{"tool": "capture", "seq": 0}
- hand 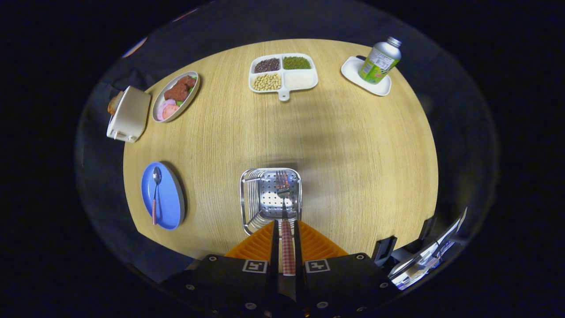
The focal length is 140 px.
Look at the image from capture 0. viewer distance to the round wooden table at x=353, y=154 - 26 centimeters
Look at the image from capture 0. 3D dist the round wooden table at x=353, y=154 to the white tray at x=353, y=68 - 27 centimeters
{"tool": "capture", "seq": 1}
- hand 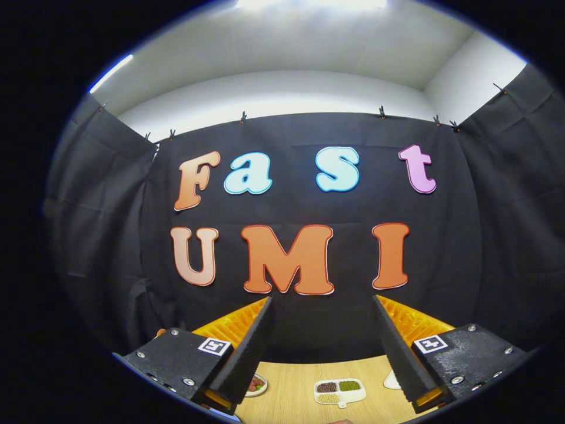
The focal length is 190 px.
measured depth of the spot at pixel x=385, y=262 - 64 centimeters
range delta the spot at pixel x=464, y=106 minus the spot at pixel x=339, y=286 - 23 centimeters
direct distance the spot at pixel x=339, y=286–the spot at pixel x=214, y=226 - 59 centimeters
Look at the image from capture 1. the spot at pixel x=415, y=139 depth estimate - 76 centimeters
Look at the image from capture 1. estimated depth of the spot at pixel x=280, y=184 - 80 centimeters
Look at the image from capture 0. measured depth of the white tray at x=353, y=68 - 26 centimeters
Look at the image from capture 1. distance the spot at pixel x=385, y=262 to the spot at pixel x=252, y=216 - 57 centimeters
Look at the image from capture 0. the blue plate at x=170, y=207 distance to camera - 28 centimeters
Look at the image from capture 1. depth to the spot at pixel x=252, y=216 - 79 centimeters
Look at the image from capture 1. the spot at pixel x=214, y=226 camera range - 81 centimeters
